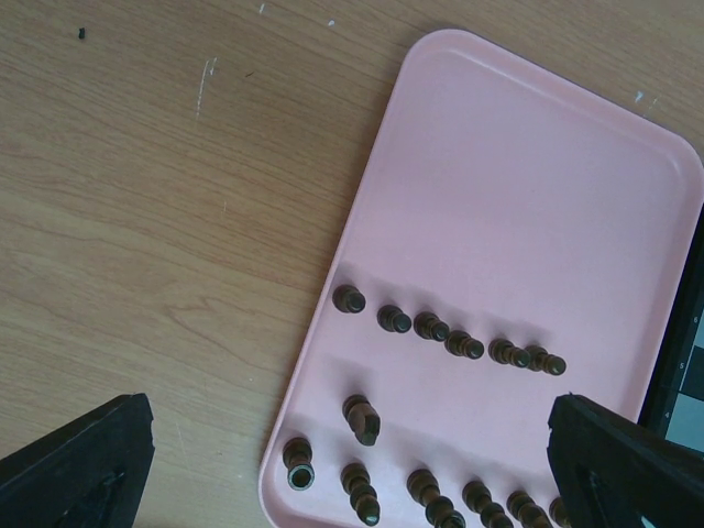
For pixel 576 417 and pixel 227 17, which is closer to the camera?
pixel 576 417

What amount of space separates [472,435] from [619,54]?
269 millimetres

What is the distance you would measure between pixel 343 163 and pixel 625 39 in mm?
214

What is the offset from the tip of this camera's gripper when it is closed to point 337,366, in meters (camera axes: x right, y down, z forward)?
(-0.007, 0.024, 0.154)

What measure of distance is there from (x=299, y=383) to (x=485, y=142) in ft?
0.602

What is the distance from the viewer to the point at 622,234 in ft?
0.933

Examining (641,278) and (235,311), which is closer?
(235,311)

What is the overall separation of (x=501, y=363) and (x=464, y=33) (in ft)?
0.657

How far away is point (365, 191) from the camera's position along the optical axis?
0.825ft

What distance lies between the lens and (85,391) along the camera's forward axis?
0.226 m

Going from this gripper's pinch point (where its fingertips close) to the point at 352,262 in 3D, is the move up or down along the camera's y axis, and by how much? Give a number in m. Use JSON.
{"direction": "up", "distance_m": 0.037}

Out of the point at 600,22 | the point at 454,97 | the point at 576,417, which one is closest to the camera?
the point at 576,417

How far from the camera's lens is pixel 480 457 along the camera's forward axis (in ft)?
0.874

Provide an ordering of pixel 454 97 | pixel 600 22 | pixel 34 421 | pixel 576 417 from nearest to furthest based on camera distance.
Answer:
pixel 576 417 → pixel 34 421 → pixel 454 97 → pixel 600 22

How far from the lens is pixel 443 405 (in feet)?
0.858

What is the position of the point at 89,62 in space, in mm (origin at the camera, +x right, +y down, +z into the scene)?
(-137, -108, 226)

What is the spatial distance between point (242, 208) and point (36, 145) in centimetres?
10.9

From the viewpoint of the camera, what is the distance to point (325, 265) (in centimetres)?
25.0

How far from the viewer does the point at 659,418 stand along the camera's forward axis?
27.6 centimetres

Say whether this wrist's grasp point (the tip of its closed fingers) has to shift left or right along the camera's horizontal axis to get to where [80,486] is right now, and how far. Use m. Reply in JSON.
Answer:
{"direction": "left", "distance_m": 0.045}

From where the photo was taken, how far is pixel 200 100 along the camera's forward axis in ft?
0.776

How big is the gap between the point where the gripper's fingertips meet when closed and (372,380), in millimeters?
162

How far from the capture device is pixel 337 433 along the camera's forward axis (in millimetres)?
249

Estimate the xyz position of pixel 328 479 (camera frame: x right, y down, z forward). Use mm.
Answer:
(-11, 123, 248)

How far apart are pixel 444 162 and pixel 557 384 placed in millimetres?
160

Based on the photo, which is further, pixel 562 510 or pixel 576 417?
pixel 562 510

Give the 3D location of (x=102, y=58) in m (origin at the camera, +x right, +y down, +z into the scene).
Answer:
(-0.131, -0.111, 0.227)
